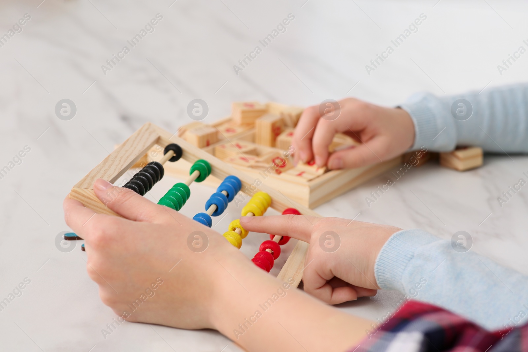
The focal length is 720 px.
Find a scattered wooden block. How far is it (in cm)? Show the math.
Location: (462, 158)
Endpoints: (440, 161), (483, 156)
Size in pixels = √((483 - 440)² + (161 - 156)²) = 43 px
True size ≈ 4.3 cm
Depth = focal length · true size / size in pixels = 720 · 4.3 / 43 = 72.0 cm
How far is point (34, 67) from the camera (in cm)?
87.0
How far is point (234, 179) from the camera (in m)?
0.597
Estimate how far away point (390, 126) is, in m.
0.681
